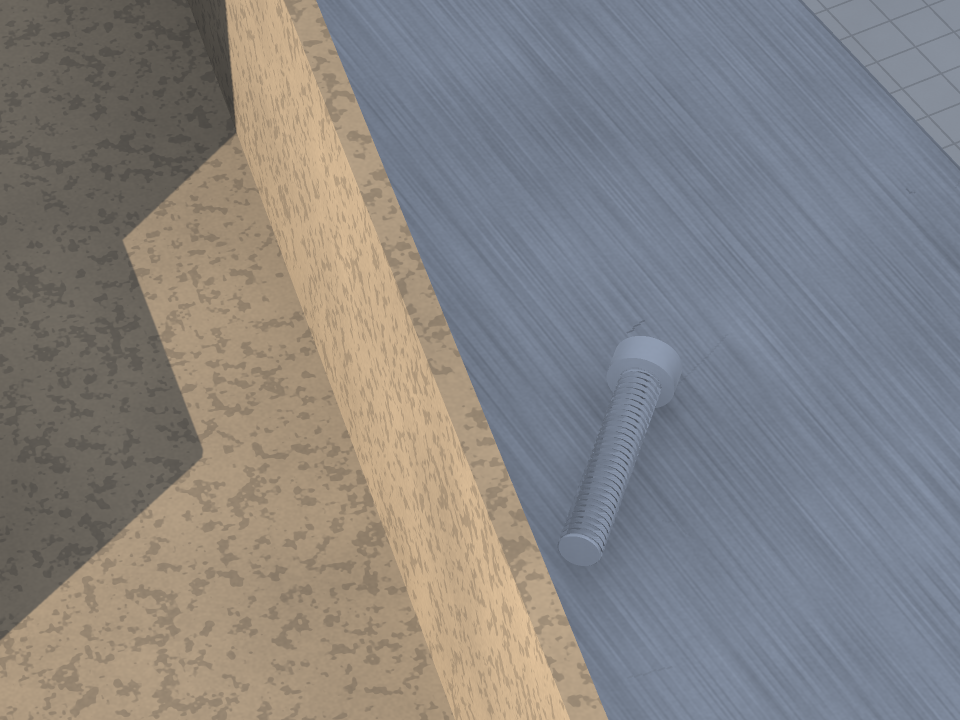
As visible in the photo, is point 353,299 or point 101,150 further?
point 101,150

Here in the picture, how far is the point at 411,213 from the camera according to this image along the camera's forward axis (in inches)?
29.86

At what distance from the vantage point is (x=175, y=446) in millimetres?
713

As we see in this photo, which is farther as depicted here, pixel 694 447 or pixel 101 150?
pixel 101 150

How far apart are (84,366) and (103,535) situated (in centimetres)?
4.1

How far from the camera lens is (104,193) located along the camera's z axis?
2.488 ft

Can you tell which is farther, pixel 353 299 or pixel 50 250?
pixel 50 250

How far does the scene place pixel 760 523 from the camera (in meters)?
0.703

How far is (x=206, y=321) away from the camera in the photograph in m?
0.735

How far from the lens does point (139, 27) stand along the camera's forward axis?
2.596ft

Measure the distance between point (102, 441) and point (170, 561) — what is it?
1.23 inches

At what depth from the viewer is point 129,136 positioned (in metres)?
0.769

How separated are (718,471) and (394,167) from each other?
0.320 feet

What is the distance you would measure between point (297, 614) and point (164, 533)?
3.0 centimetres

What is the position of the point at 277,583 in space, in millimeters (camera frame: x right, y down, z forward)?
(-34, 38, 690)

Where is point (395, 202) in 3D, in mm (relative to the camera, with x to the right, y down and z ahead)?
(-13, -25, 651)

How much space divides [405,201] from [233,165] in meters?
0.033

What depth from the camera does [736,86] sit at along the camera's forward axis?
78.3 cm

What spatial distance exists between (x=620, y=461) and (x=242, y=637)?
0.073 meters

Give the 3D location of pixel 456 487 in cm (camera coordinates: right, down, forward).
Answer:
(-0.4, 2.0, 62.5)

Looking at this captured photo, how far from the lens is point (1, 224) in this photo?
2.470 feet
